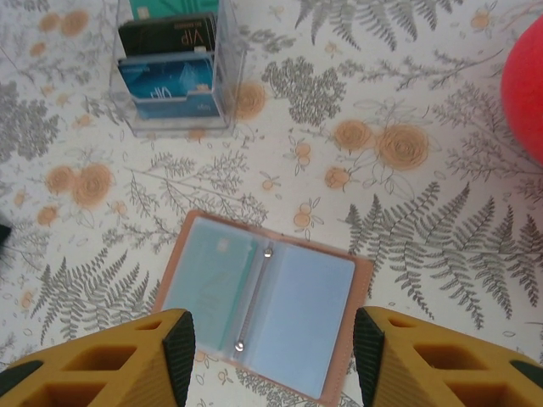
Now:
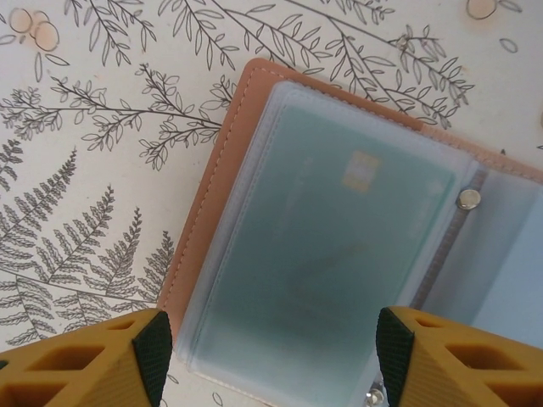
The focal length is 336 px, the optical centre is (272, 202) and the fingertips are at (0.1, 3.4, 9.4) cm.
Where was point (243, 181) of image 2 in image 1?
[183, 253]
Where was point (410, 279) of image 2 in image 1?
[246, 286]
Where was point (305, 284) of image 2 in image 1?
[205, 291]
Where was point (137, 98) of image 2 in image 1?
[151, 228]
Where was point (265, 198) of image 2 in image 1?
[190, 258]
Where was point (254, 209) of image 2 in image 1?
[186, 263]
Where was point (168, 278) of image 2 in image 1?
[156, 298]
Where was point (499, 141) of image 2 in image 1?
[280, 230]
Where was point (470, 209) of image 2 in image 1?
[269, 257]
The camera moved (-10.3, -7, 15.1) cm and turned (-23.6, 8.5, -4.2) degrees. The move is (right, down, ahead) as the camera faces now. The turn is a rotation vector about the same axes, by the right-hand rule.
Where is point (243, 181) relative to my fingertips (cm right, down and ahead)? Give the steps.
Match in image 1: (183, 253)
Lens distortion: small
Corrected for the turn = (183, 253) rotated by (23.6, -8.5, 4.2) degrees = (125, 102)
Shift in x = 125 - 243 = -118 px
Pixels from centre = 125 - 272 = -147 px
Depth = (focal length * move right - pixels from centre * move ahead) / shift = (336 * (-10.3) - (-147) * 15.1) / (-118) = (-3460.8 - (-2219.7)) / (-118) = -1241.1 / (-118) = 10.5 cm
Right of the camera = (x - centre x) * depth / focal length = (243 - 272) * 10.5 / 336 = -0.9 cm
Down from the camera = (y - centre y) * depth / focal length = (181 - 202) * 10.5 / 336 = -0.7 cm
From the fingertips = (right, down, depth) - fingertips = (-0.9, -0.7, 10.5) - (0.1, 3.4, 9.4) = (-1.0, -4.1, 1.1) cm
Is that point where the fingertips would close? no
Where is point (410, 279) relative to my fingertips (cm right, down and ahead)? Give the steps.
Match in image 1: (246, 286)
Lens distortion: small
Corrected for the turn = (246, 286) rotated by (23.6, -8.5, 4.2) degrees = (194, 142)
Shift in x = 194 - 410 = -216 px
Pixels from centre = 194 - 272 = -78 px
Depth = (focal length * move right - pixels from centre * move ahead) / shift = (336 * (-10.3) - (-78) * 15.1) / (-216) = (-3460.8 - (-1177.8)) / (-216) = -2283 / (-216) = 10.6 cm
Right of the camera = (x - centre x) * depth / focal length = (410 - 272) * 10.6 / 336 = 4.4 cm
Down from the camera = (y - centre y) * depth / focal length = (279 - 202) * 10.6 / 336 = 2.4 cm
From the fingertips = (right, down, depth) - fingertips = (4.4, 2.4, 10.6) - (0.1, 3.4, 9.4) = (4.3, -1.0, 1.2) cm
Is that point where the fingertips would close? no
